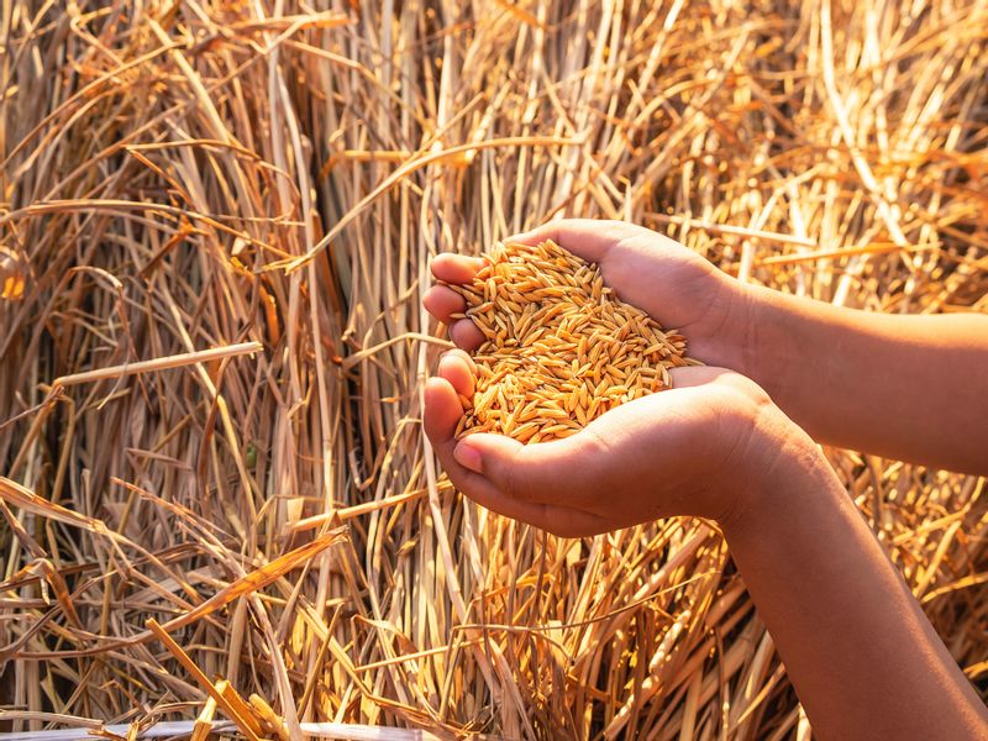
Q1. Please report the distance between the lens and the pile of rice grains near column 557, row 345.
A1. 60.0cm

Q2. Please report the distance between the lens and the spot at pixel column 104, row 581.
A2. 60.2cm

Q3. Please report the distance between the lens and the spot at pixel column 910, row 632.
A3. 52.0cm

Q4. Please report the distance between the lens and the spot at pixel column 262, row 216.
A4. 68.9cm

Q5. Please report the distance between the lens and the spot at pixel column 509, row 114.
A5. 77.7cm

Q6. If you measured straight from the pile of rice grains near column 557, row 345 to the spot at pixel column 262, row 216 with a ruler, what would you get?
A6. 18.0cm

